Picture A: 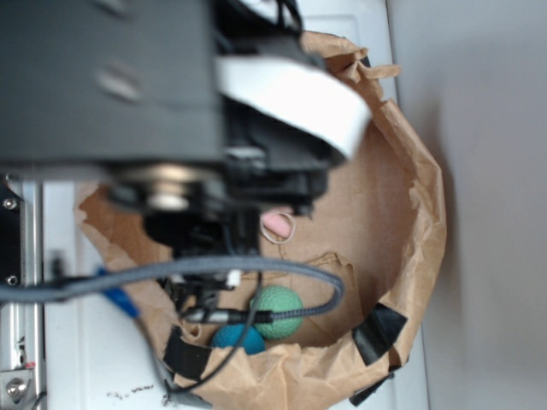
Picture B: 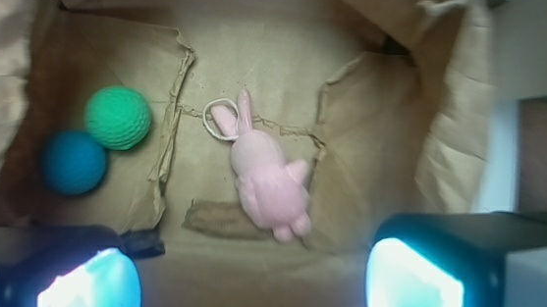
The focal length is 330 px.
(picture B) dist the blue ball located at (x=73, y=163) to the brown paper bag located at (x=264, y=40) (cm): 15
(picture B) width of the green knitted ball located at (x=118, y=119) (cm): 4
